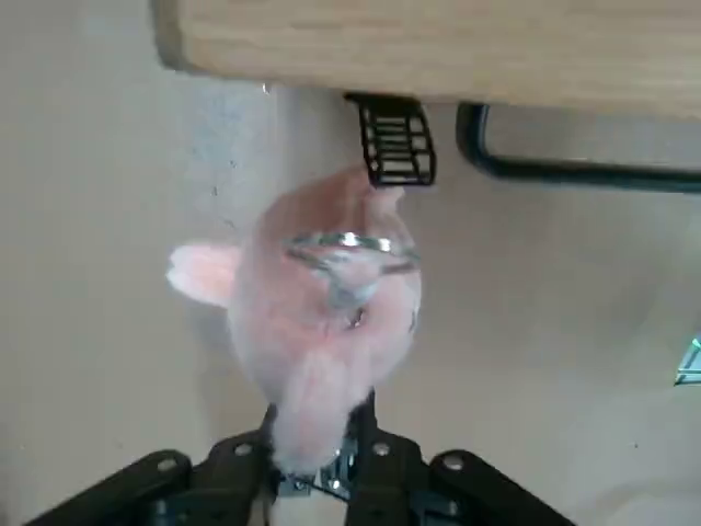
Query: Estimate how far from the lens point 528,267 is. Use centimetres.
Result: 46.3 cm
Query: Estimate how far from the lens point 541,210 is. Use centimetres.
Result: 43.4 cm
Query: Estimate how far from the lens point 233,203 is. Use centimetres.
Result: 40.0 cm
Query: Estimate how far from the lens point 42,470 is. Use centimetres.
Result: 52.8 cm
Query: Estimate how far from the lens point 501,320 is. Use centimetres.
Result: 49.1 cm
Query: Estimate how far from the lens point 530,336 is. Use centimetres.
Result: 50.6 cm
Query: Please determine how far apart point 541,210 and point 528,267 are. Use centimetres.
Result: 6.5 cm
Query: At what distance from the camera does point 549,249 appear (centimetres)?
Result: 45.5 cm
